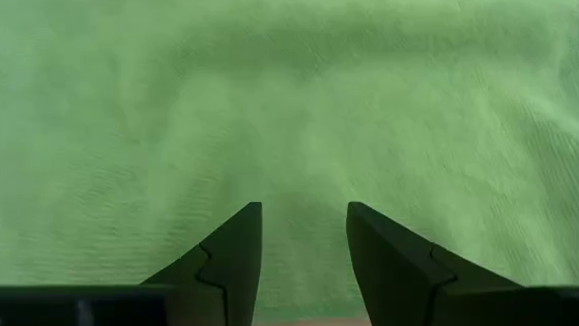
Of point (x=556, y=314) and point (x=124, y=87), the one sitting further away is point (x=124, y=87).
Of point (x=412, y=292) and point (x=187, y=6), the one farther from the camera is point (x=187, y=6).
Of point (x=296, y=177) and point (x=104, y=23), the more distant from the viewpoint is point (x=104, y=23).
Point (x=568, y=159) has a depth from the camera of 145 millimetres.
Straight-line distance, point (x=568, y=159) to point (x=556, y=314): 140 millimetres.
